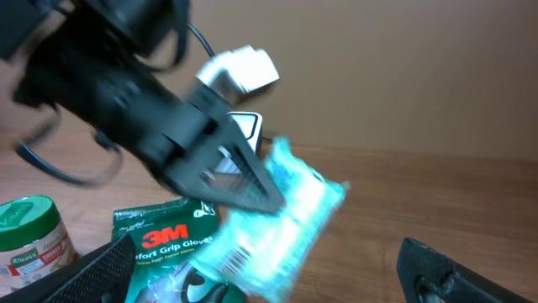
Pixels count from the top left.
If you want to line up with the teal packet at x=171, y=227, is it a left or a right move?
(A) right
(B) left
B
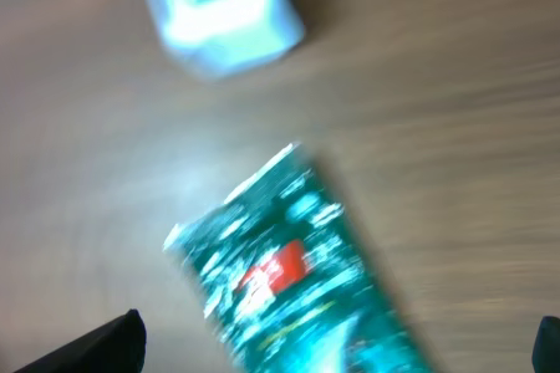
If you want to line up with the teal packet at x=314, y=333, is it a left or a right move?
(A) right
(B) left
B
